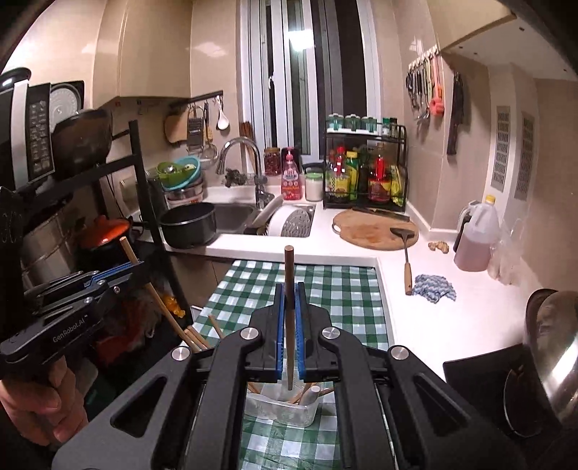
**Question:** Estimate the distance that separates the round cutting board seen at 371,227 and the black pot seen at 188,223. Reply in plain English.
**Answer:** Around 25.8 inches, point to point.

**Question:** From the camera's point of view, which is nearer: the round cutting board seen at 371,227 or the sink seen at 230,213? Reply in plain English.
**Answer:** Going with the round cutting board.

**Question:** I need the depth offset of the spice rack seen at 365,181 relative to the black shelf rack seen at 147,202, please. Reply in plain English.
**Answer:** Estimated 13.5 inches.

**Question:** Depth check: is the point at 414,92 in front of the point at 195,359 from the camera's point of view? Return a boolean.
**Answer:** False

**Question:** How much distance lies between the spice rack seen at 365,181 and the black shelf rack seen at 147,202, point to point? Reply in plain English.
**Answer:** Around 38.3 inches, point to point.

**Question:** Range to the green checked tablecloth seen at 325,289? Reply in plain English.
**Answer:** The green checked tablecloth seen at 325,289 sits about 24.4 inches away.

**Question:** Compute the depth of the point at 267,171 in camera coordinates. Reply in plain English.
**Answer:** About 46.9 inches from the camera.

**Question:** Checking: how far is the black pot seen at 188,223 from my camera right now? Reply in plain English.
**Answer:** Around 26.6 inches.

